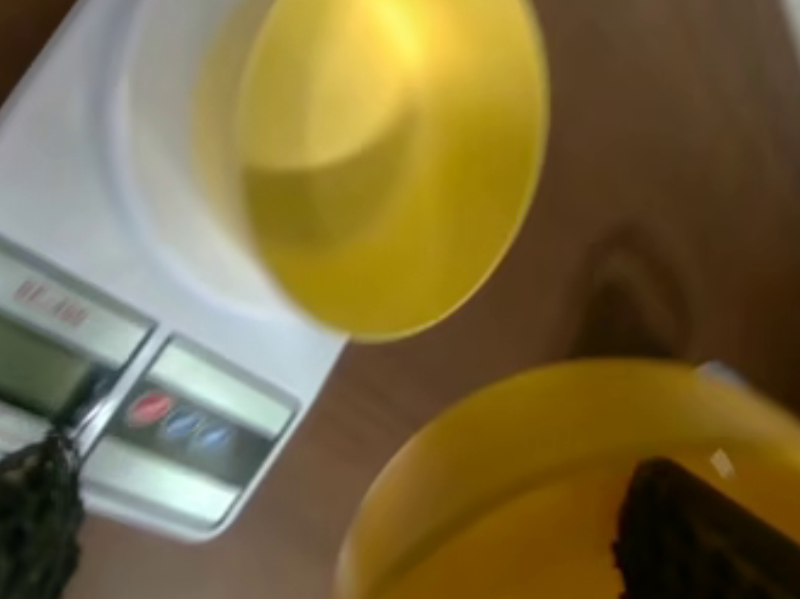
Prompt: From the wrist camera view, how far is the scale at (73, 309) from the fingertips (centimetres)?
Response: 16.1 centimetres

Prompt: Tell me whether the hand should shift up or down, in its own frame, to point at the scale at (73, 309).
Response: down

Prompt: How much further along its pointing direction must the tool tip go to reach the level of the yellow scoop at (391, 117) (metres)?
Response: 0.189 metres

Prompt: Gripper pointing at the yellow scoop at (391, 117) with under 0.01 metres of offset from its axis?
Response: nope

